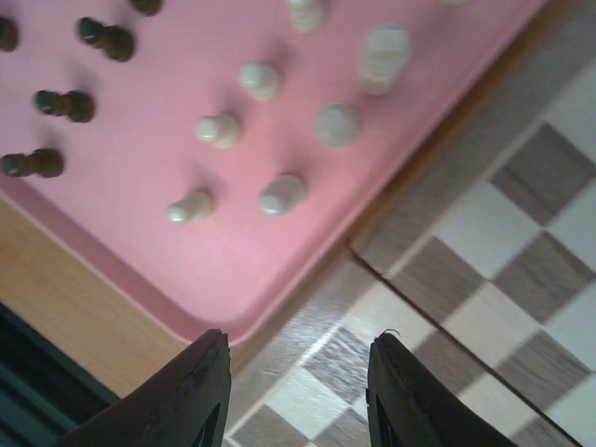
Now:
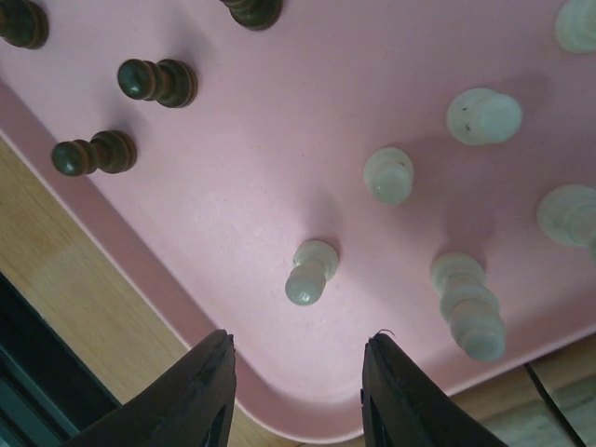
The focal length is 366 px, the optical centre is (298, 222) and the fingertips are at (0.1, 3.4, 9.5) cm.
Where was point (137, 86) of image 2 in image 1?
[48, 106]
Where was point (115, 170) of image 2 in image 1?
[50, 174]
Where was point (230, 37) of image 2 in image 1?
[109, 70]
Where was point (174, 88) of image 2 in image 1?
[78, 107]
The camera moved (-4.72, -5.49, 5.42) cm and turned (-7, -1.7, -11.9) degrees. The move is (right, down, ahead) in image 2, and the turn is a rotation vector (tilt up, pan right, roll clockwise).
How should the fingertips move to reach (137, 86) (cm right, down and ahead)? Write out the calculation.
Same point in image 1: (48, 106)
Lens distortion: small
With the camera's turn undone = (48, 106) rotated by (7, 1.7, 11.9) degrees = (85, 7)
Shift in y = 7 − 86 = -79 px
Pixels from centre = 7 − 222 = -215 px
Depth = (focal length × move down − pixels from centre × move ahead) ÷ shift = (366 × (-5.49) − (-215) × 5.42) ÷ (-79) = (-2009.34 − (-1165.3)) ÷ (-79) = -844.04 ÷ (-79) = 10.7 cm
Right of the camera = (x − centre x) × depth ÷ focal length = (137 − 298) × 10.7 ÷ 366 = -4.7 cm
Down from the camera = (y − centre y) × depth ÷ focal length = (86 − 222) × 10.7 ÷ 366 = -4.0 cm
Offset = (right, down, depth) − fingertips = (-4.7, -4.0, 10.7) − (0.1, 3.4, 9.5) = (-4.8, -7.4, 1.2) cm
Would closing now pinch that exact spot? no
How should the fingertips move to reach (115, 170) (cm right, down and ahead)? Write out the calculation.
Same point in image 1: (50, 174)
Lens distortion: small
With the camera's turn undone = (50, 174) rotated by (7, 1.7, 11.9) degrees = (78, 79)
Shift in y = 79 − 170 = -91 px
Pixels from centre = 79 − 222 = -143 px
Depth = (focal length × move down − pixels from centre × move ahead) ÷ shift = (366 × (-5.49) − (-143) × 5.42) ÷ (-91) = (-2009.34 − (-775.06)) ÷ (-91) = -1234.28 ÷ (-91) = 13.6 cm
Right of the camera = (x − centre x) × depth ÷ focal length = (115 − 298) × 13.6 ÷ 366 = -6.8 cm
Down from the camera = (y − centre y) × depth ÷ focal length = (170 − 222) × 13.6 ÷ 366 = -1.9 cm
Offset = (right, down, depth) − fingertips = (-6.8, -1.9, 13.6) − (0.1, 3.4, 9.5) = (-6.9, -5.3, 4.1) cm
Would closing now pinch that exact spot? no
